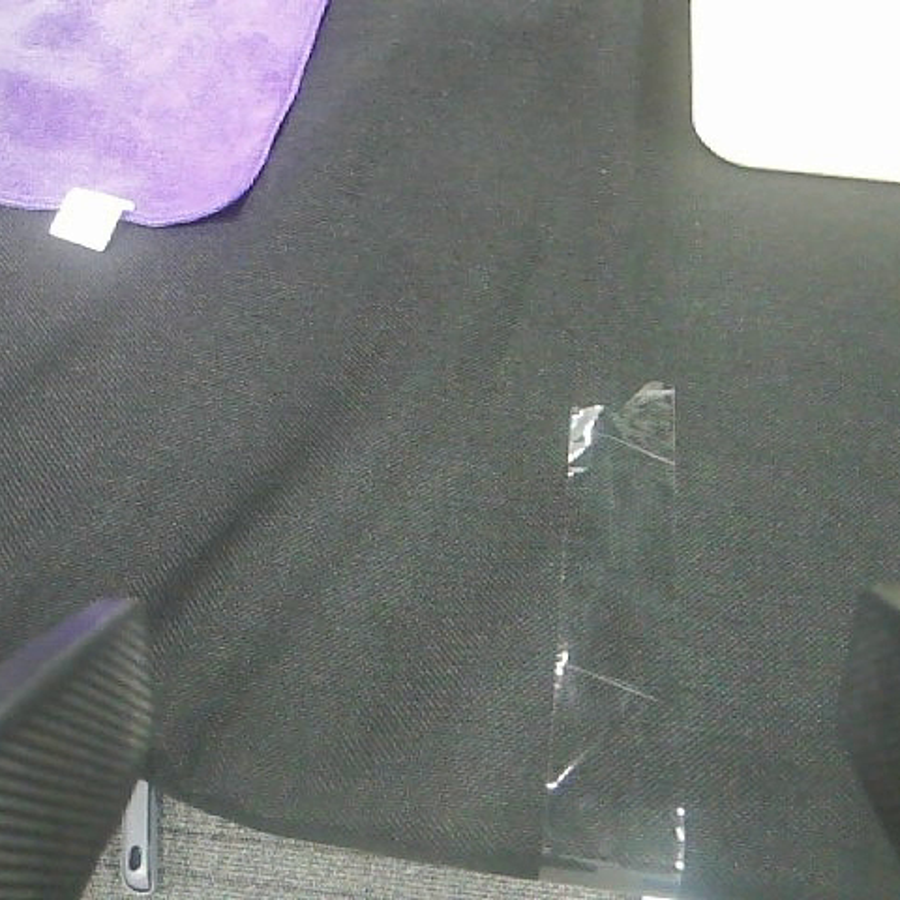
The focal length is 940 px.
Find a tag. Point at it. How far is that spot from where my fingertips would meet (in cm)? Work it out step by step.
Where the fingertips would meet: pixel (495, 661), depth ≈ 12.0 cm
Tag: pixel (87, 216), depth ≈ 44.7 cm
Ahead = object depth − fingertip depth = 44.7 − 12.0 = 32.7 cm
Right of the fingertips ≈ -19.2 cm
Down from the fingertips ≈ -12.6 cm
Distance = √(ahead² + right² + down²) = √(32.7² + (-19.2)² + (-12.6)²) = 40.0 cm
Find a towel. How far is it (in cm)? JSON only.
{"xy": [145, 102], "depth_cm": 49.0}
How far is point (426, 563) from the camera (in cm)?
35.7
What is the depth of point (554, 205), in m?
0.46
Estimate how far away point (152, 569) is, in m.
0.35
